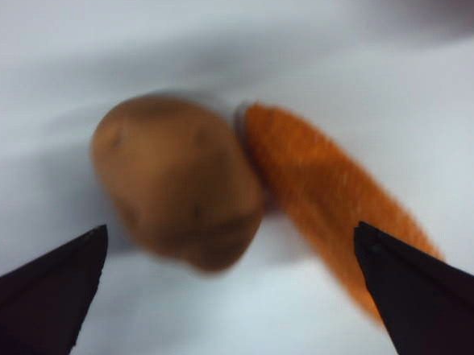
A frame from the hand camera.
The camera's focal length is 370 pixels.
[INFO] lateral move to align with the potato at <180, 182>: 2.1 centimeters to the left.
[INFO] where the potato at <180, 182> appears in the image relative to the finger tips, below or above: Above.
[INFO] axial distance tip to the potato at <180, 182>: 2.3 centimeters.
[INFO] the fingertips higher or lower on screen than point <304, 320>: Higher.
